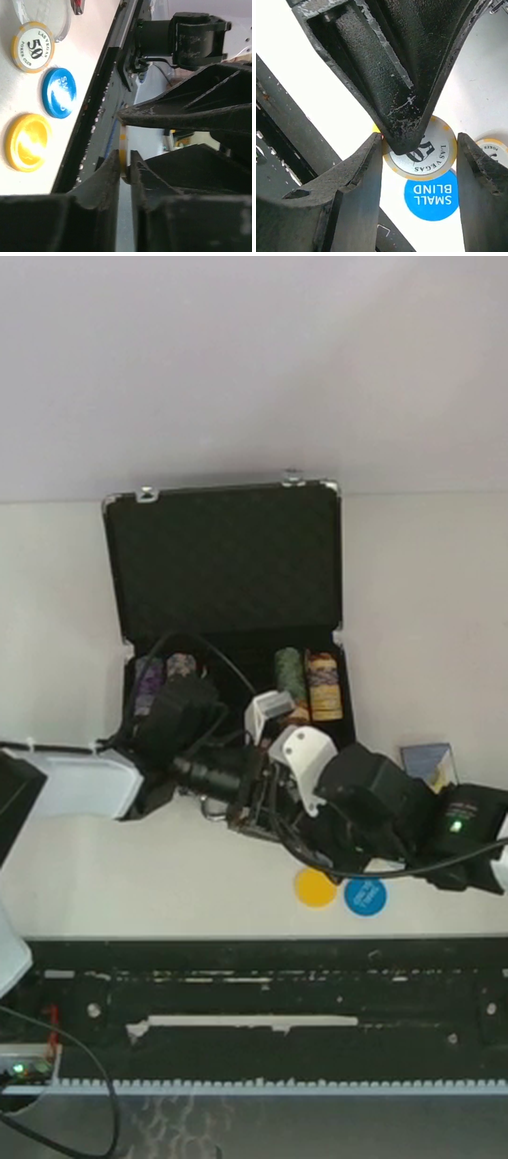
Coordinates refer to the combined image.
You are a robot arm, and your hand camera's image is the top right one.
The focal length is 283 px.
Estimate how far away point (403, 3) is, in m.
0.104
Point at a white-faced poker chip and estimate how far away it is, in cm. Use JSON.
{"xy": [427, 148], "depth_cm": 14.5}
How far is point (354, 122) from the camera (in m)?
0.241
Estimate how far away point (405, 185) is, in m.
0.242
